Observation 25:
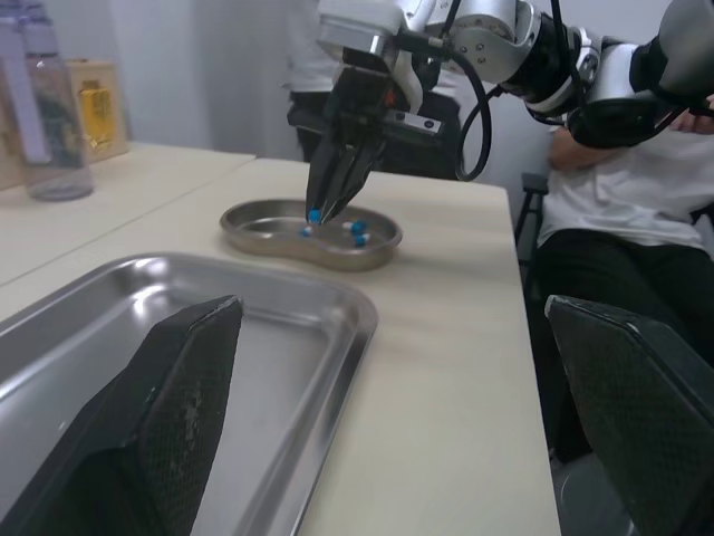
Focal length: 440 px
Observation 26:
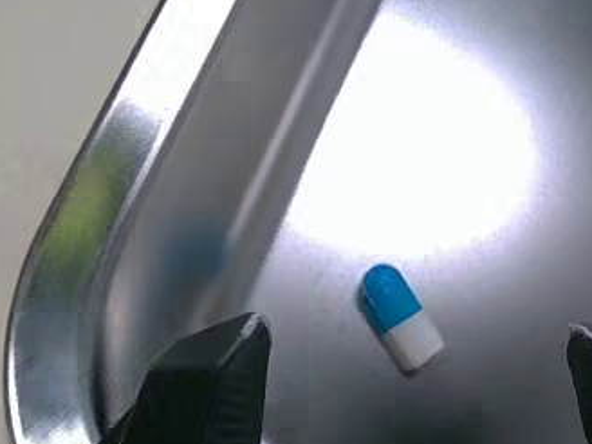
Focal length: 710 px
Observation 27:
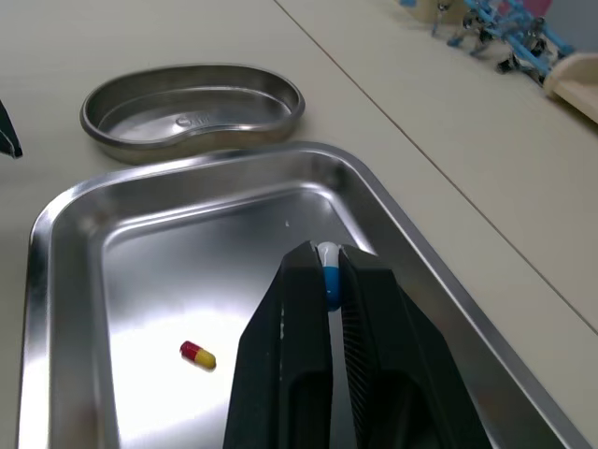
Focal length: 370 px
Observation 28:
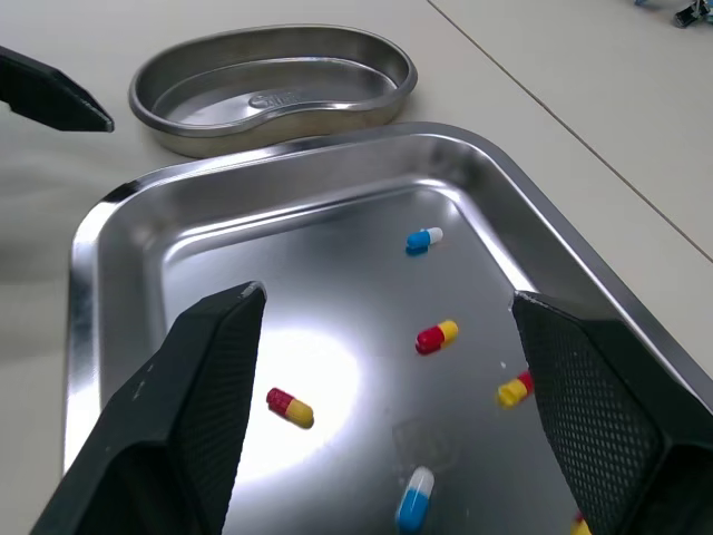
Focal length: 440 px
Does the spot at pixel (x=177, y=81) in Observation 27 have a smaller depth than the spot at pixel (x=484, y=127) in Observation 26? No
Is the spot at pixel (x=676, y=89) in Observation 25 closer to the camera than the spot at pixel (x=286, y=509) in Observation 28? No
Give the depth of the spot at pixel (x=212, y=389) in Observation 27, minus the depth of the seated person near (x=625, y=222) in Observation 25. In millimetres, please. -942 mm
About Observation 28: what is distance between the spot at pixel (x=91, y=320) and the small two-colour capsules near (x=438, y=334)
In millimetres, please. ~137 mm
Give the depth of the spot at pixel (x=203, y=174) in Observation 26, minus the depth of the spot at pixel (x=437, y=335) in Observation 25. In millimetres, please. -191 mm
